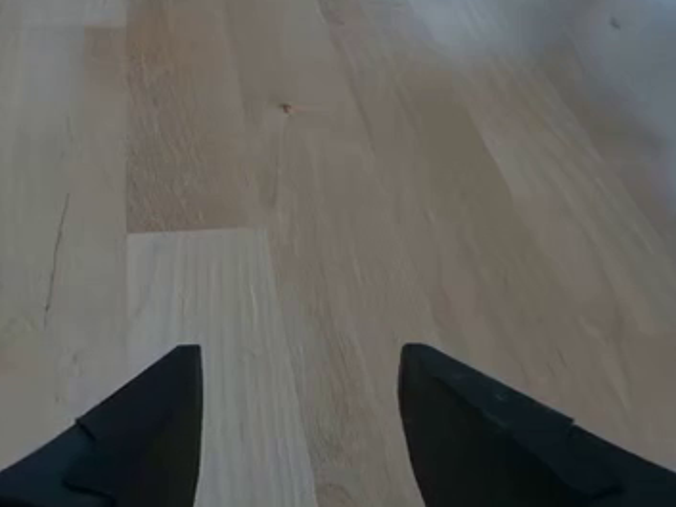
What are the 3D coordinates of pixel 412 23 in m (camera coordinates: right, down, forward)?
(0.033, -0.104, 0.293)

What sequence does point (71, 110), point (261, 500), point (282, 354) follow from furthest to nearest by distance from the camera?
point (71, 110)
point (282, 354)
point (261, 500)

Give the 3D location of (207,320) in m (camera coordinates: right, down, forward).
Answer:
(-0.037, 0.019, 0.171)

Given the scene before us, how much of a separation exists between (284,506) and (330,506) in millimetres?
11

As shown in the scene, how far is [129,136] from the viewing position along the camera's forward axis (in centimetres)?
21.2

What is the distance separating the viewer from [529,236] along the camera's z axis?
0.22 metres

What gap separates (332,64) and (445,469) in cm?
20.4

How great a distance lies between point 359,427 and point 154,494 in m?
0.10

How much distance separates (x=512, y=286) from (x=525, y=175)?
54 mm

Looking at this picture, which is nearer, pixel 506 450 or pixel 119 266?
pixel 506 450

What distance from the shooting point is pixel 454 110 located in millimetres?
256

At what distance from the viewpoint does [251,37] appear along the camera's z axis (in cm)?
26.4

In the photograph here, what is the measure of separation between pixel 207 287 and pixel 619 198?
152 millimetres

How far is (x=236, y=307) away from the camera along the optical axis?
0.576 feet

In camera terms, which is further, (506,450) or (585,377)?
(585,377)

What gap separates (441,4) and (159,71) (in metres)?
0.14

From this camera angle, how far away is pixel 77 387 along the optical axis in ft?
0.49

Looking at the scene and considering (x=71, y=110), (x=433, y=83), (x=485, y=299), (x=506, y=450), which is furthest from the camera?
(x=433, y=83)

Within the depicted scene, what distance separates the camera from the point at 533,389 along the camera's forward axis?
0.18 metres

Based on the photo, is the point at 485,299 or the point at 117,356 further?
the point at 485,299

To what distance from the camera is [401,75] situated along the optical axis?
10.41 inches

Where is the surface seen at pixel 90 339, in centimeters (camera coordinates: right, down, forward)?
(-6.6, 2.3, 15.9)

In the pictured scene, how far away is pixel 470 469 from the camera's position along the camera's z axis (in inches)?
3.28
